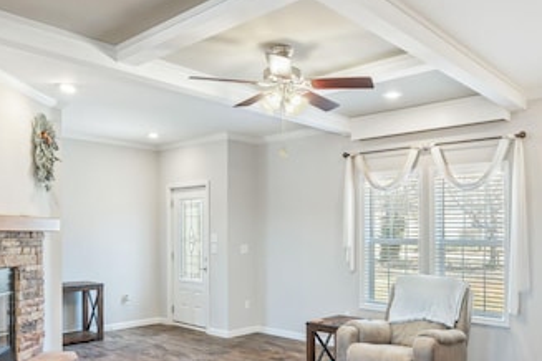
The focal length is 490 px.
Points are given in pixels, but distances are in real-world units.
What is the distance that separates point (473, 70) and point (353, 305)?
127 inches

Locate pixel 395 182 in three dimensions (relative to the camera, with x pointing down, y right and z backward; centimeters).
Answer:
(3, 140, -532)

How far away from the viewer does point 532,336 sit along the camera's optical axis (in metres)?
4.10

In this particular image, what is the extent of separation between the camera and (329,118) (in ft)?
18.0

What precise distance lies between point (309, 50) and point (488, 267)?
2695 millimetres

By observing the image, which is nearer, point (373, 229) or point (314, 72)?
point (314, 72)

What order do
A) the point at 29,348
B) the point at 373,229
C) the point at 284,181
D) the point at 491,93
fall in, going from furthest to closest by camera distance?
the point at 284,181 → the point at 373,229 → the point at 29,348 → the point at 491,93

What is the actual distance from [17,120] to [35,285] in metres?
1.51

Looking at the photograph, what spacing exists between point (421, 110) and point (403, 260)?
1.66 meters

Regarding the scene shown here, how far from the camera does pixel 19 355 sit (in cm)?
452

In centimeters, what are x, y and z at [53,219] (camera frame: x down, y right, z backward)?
(41, -206, -505)

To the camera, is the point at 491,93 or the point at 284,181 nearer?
the point at 491,93

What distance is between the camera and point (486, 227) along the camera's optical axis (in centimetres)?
460

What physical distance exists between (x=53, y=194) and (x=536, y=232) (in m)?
4.73

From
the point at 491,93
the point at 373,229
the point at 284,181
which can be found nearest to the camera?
the point at 491,93

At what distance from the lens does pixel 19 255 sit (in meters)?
4.65

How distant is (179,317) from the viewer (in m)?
7.39

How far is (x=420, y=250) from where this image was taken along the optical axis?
5.12m

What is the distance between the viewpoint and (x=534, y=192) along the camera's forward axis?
424cm

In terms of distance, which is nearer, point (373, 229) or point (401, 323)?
point (401, 323)

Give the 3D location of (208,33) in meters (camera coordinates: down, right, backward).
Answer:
(-0.91, -0.37, -3.30)

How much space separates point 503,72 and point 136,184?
5.52 m

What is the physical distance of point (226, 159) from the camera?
678cm
